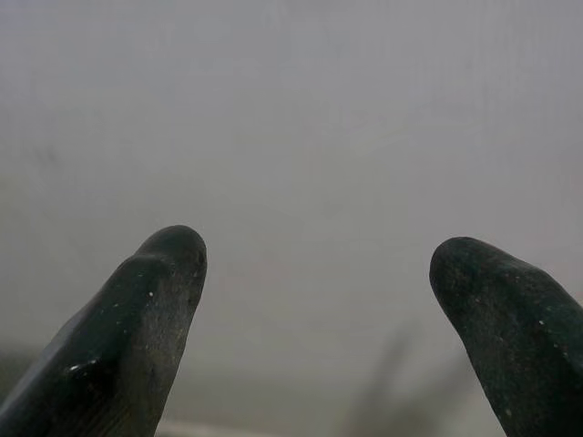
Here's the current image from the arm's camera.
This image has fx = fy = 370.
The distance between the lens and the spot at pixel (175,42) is 0.25 m.
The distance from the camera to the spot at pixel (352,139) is 0.27 m.
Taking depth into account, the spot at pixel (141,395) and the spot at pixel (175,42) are 0.24 m apart.
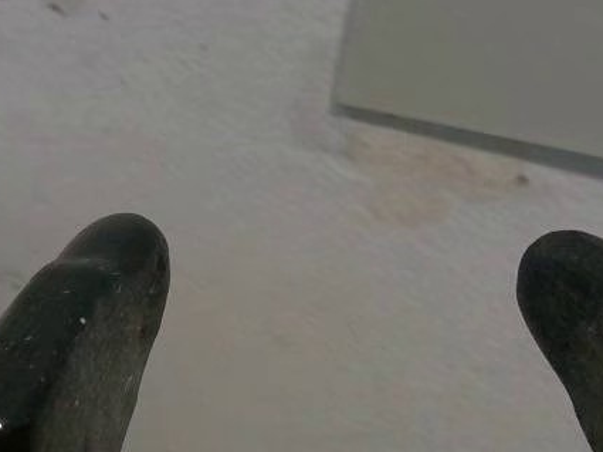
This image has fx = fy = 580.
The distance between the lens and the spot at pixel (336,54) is 0.27 m.
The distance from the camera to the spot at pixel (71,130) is 0.34 m.
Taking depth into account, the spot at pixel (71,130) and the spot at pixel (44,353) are 0.30 m apart.
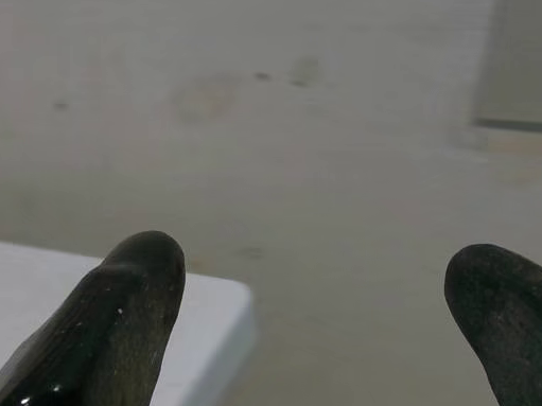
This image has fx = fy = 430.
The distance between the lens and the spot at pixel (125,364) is 0.07 m.
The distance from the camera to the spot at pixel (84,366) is 0.06 m.
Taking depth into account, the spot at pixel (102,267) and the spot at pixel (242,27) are 0.37 m apart.
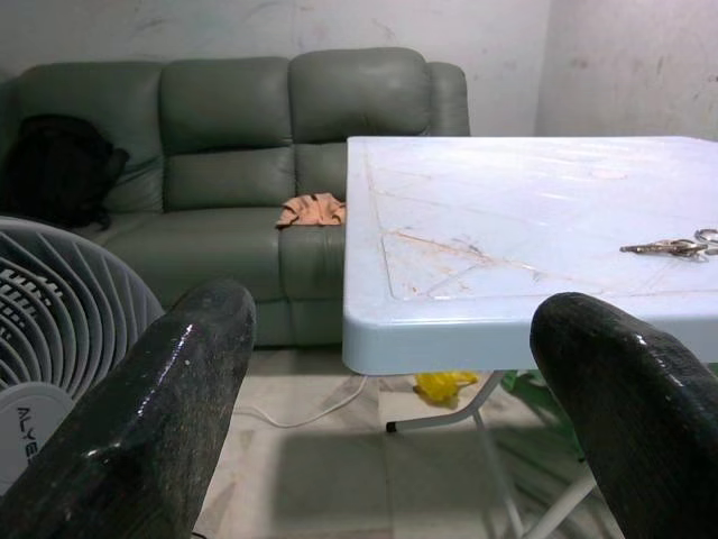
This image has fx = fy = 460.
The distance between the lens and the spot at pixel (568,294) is 0.10 m.
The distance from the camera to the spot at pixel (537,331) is 0.10 m.
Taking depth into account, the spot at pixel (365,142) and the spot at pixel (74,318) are 0.72 m apart.
